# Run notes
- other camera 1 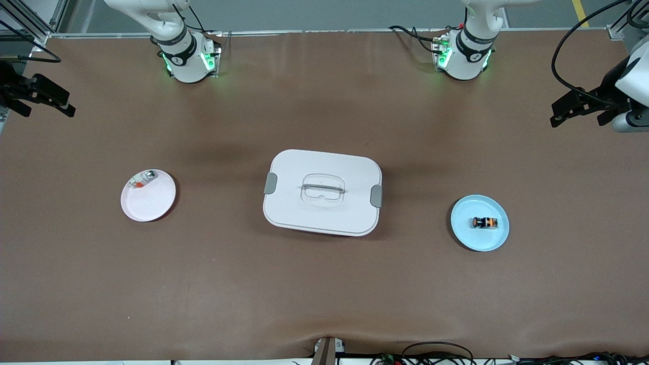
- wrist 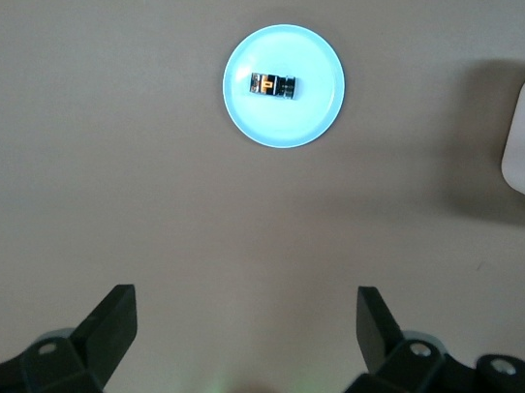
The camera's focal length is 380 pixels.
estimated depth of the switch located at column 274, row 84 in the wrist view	557 millimetres
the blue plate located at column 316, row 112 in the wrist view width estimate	186 millimetres
